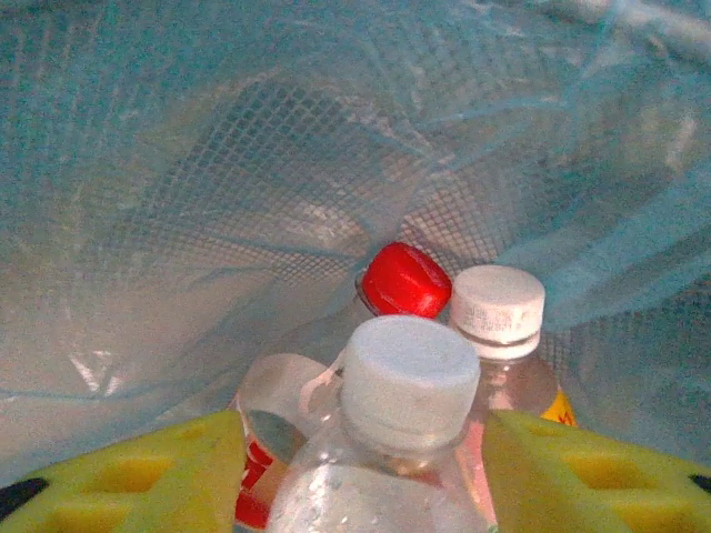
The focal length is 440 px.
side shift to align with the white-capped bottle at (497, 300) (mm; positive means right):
42
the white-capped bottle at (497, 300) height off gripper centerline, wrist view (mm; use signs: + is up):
3
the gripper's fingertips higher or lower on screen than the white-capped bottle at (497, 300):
lower
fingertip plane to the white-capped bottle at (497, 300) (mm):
51
